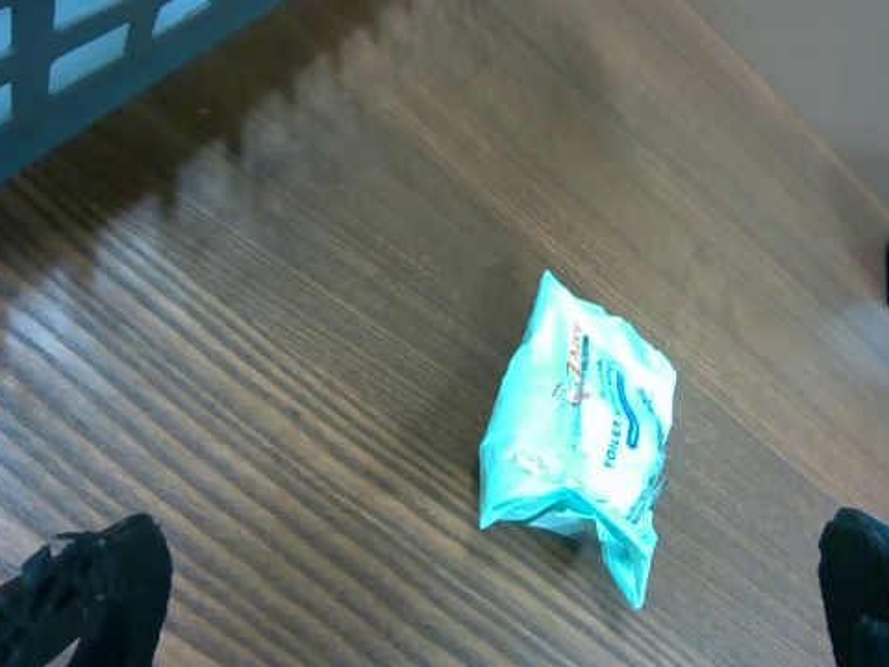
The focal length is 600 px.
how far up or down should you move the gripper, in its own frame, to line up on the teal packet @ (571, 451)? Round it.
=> Down: 2 in.
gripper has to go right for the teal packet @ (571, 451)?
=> Yes.
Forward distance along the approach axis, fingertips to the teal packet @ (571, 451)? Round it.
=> 4 in.
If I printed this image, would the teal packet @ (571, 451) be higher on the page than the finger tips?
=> Yes.
